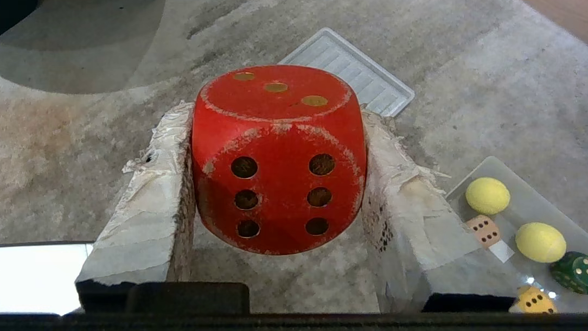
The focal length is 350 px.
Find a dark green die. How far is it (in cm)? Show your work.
Pixel: (571, 271)
Edges: (570, 251), (570, 290)
Size in the image = 290 - 251 = 39 px
Actual size ≈ 6.0 cm
Distance from the camera = focal length * actual size / size in the image = 350 * 6.0 / 39 = 53.8 cm
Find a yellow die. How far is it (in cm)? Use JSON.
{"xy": [534, 300], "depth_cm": 52.9}
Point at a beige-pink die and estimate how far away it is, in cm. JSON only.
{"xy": [483, 229], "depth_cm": 57.3}
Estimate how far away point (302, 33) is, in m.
0.838
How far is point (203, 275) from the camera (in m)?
0.638
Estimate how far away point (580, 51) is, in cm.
74.8
